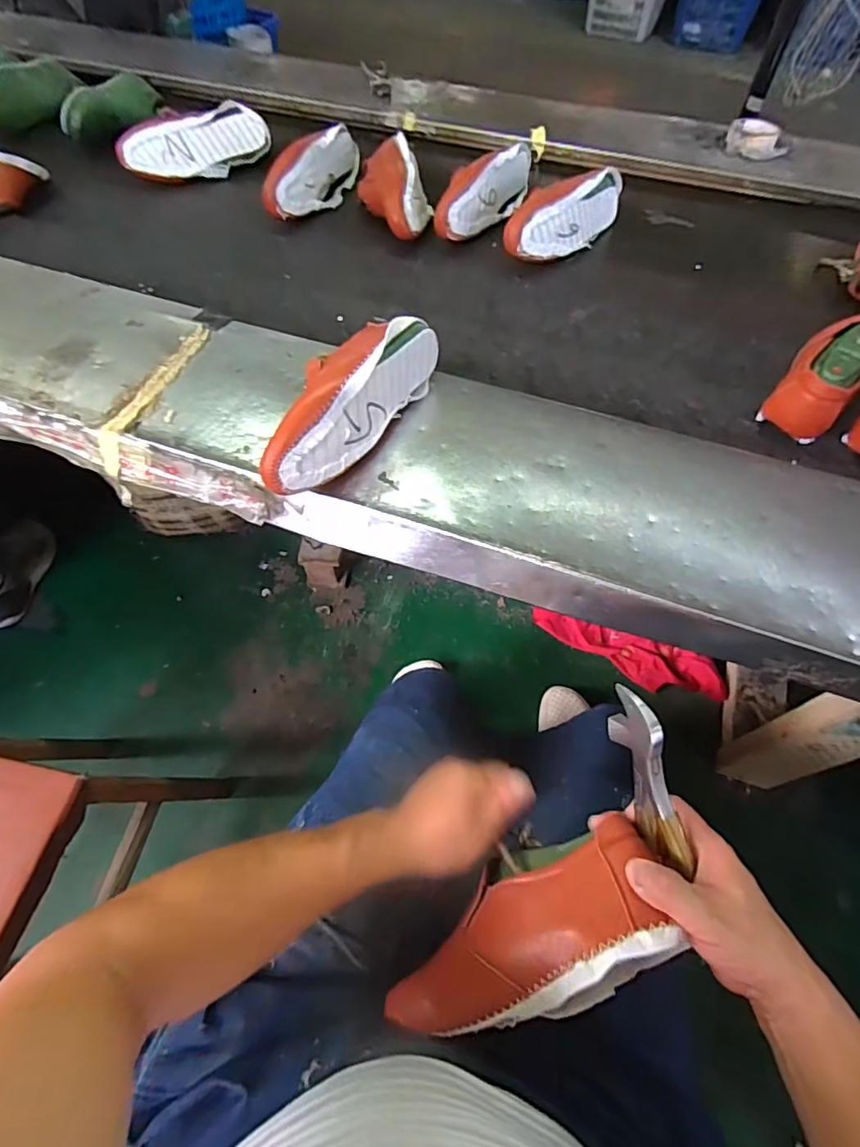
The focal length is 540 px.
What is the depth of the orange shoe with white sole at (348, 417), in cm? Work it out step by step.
Edges: (425, 321), (264, 485)
True span across the view: about 23.7 cm
Apparent span = sqrt((425 - 264)^2 + (485 - 321)^2) = 230 px
Depth = focal length * true span / apparent span = 540 * 23.7 / 230 = 55.6 cm
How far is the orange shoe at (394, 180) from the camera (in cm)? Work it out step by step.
Edges: (376, 148), (418, 237)
True span across the view: about 16.2 cm
Apparent span = sqrt((418 - 376)^2 + (237 - 148)^2) = 98 px
Depth = focal length * true span / apparent span = 540 * 16.2 / 98 = 89.3 cm
